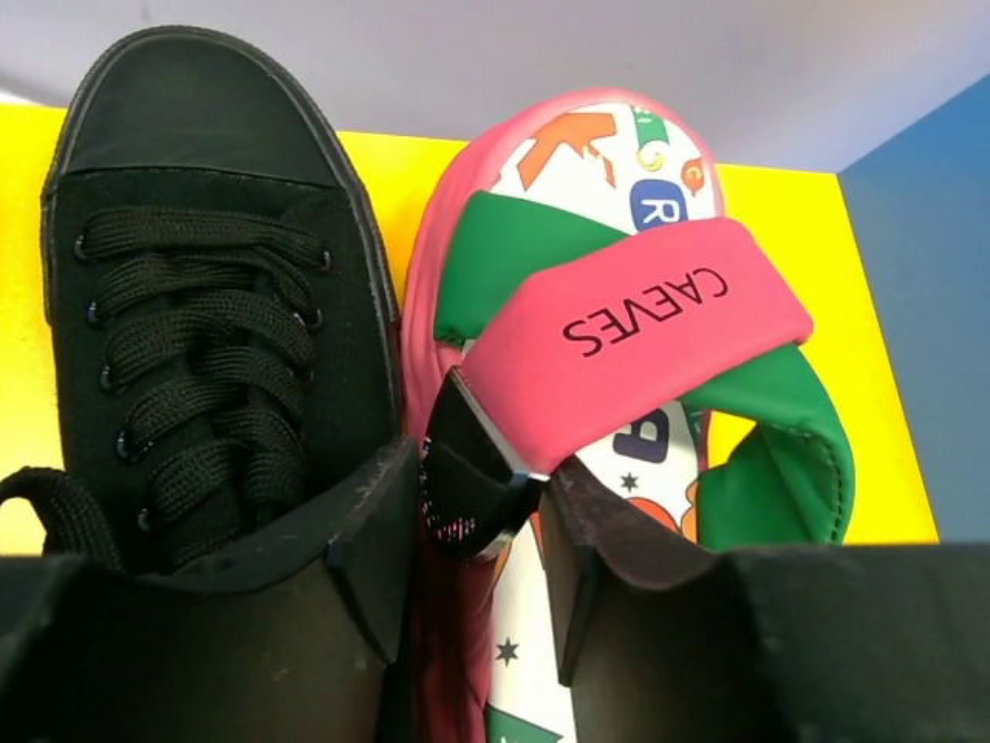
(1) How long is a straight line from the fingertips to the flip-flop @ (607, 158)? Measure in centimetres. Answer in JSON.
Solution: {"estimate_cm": 9.9}
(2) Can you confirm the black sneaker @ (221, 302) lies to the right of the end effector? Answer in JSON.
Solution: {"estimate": false}
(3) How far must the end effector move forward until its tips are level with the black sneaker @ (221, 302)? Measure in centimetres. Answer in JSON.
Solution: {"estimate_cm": 1.4}
